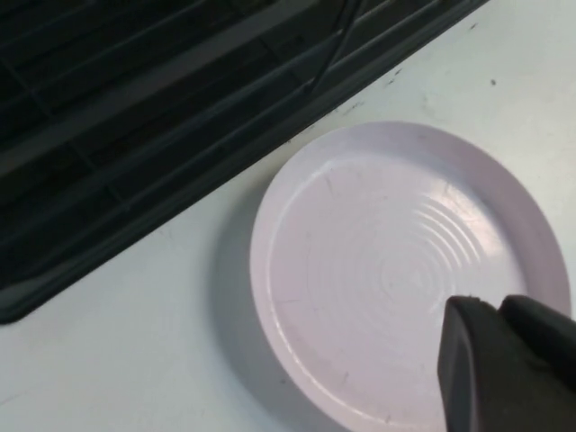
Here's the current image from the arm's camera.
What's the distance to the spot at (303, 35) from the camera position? The depth is 37.9 cm.
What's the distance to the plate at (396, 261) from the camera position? The depth is 32.5 cm.
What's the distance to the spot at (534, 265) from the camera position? The depth is 33.3 cm.
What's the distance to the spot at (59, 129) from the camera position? The depth is 18.8 cm.
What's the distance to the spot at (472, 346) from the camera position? The depth is 9.1 cm.
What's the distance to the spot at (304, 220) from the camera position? The depth is 32.6 cm.
